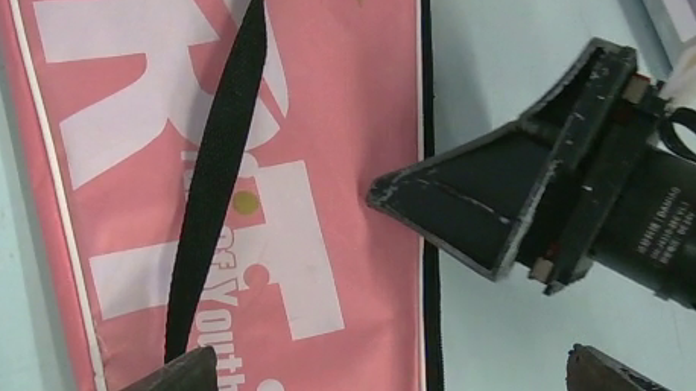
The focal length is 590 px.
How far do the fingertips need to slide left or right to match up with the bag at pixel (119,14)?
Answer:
124 millimeters left.
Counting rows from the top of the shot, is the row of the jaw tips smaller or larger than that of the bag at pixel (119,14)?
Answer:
Larger.
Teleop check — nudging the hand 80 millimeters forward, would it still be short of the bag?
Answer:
Yes.
